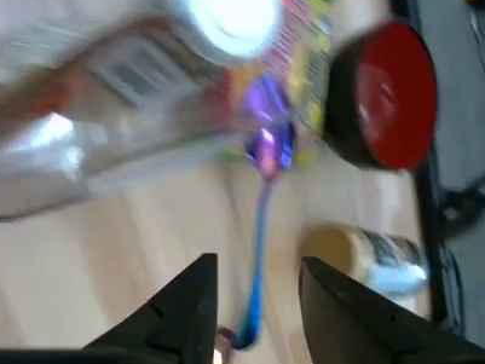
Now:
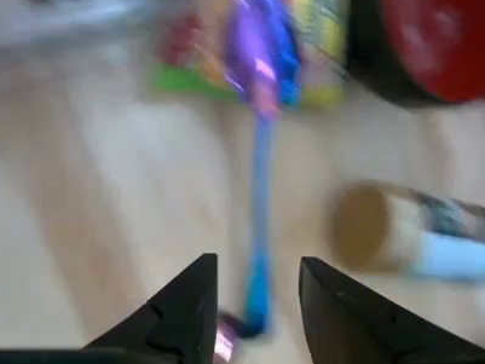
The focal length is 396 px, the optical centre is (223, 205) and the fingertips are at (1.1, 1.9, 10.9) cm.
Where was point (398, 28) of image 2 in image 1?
[356, 106]
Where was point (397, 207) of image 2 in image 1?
[352, 240]
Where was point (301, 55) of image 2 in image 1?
[293, 128]
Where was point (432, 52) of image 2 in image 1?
[377, 126]
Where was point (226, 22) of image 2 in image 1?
[243, 103]
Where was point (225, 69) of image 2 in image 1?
[241, 138]
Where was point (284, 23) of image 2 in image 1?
[284, 105]
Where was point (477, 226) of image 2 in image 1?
[401, 254]
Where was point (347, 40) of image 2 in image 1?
[324, 117]
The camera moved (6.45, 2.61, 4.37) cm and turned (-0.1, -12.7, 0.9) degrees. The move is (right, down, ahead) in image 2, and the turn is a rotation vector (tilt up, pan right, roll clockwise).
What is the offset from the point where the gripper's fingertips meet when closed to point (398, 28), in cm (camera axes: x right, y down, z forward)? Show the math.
Same point in image 1: (356, 106)
Lens distortion: small
Without the rotation = (356, 106) rotated by (0.1, 12.7, -0.9) degrees = (462, 91)
Parallax in x = 462 - 398 = 64 px
Pixels from centre = 462 - 223 = 239 px
Depth = (focal length * move right - pixels from centre * move ahead) / parallax = (396 * 6.45 - 239 * 4.37) / 64 = (2554.2 - 1044.43) / 64 = 1509.77 / 64 = 23.6 cm
Right of the camera ≈ 10.5 cm
Down from the camera ≈ -10.7 cm
Offset = (right, down, depth) - fingertips = (10.5, -10.7, 23.6) - (1.1, 1.9, 10.9) = (9.4, -12.6, 12.7) cm
Between the fingers? no
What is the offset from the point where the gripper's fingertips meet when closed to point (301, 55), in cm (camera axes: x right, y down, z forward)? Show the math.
Same point in image 1: (293, 128)
Lens distortion: small
Without the rotation = (293, 128) rotated by (0.1, 12.7, -0.9) degrees = (388, 120)
Parallax in x = 388 - 301 = 87 px
Pixels from centre = 388 - 223 = 165 px
Depth = (focal length * move right - pixels from centre * move ahead) / parallax = (396 * 6.45 - 165 * 4.37) / 87 = (2554.2 - 721.05) / 87 = 1833.15 / 87 = 21.1 cm
Right of the camera = (x - centre x) * depth / focal length = (301 - 223) * 21.1 / 396 = 4.2 cm
Down from the camera = (y - centre y) * depth / focal length = (55 - 205) * 21.1 / 396 = -8.0 cm
Offset = (right, down, depth) - fingertips = (4.2, -8.0, 21.1) - (1.1, 1.9, 10.9) = (3.1, -9.9, 10.2) cm
Between the fingers? no
